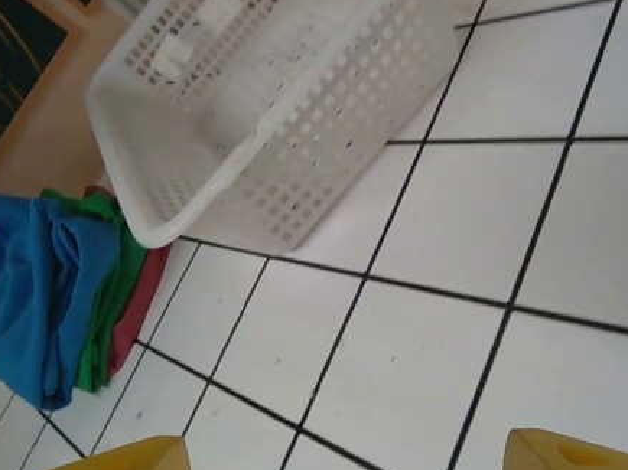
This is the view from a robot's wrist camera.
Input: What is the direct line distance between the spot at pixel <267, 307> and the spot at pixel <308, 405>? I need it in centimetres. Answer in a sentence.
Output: The segment joining the spot at pixel <267, 307> and the spot at pixel <308, 405> has a length of 8.8cm.
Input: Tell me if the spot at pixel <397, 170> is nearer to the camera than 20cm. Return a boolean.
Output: false
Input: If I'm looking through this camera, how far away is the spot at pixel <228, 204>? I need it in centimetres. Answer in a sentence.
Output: The camera sees the spot at pixel <228, 204> at a depth of 33.5cm.
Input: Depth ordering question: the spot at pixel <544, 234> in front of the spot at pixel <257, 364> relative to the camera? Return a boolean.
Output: true
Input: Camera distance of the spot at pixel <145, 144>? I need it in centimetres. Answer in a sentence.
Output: The camera's distance to the spot at pixel <145, 144> comes out to 49.4cm.
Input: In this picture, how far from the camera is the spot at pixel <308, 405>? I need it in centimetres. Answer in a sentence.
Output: The spot at pixel <308, 405> appears at a camera distance of 33.6cm.
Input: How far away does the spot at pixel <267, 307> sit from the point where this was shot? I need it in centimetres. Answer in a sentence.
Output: The spot at pixel <267, 307> appears at a camera distance of 40.2cm.
